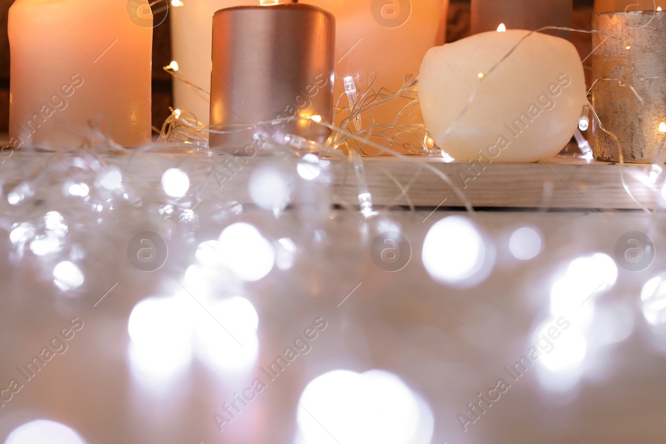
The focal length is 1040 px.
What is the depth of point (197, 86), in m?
0.59
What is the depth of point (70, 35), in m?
0.51
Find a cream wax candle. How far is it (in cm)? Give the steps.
Pixel: (503, 97)
Endpoints: (420, 102), (584, 91)
Size in the image = √((584 − 420)² + (102 − 91)²) = 164 px
Actual size ≈ 7.5 cm
Distance from the camera = focal length × actual size / size in the image = 1040 × 7.5 / 164 = 47.6 cm
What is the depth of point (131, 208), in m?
0.47
